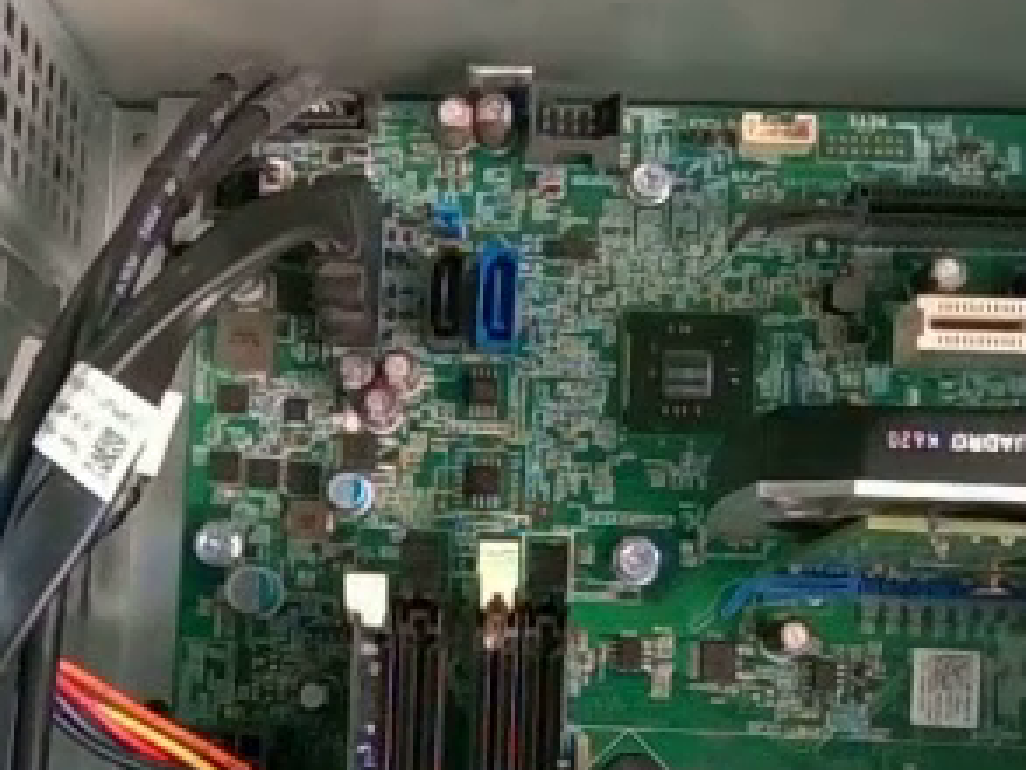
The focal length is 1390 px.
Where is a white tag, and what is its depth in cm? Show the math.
Position in the image: (99, 428)
Opposite edges: (70, 473), (122, 386)
Apparent size = √((122 - 70)² + (473 - 386)²) = 101 px
Physical size ≈ 1.3 cm
Depth = focal length · physical size / apparent size = 1390 · 1.3 / 101 = 17.9 cm
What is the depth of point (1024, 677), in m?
0.230
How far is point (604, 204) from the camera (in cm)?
23.5
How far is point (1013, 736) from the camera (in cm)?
23.0
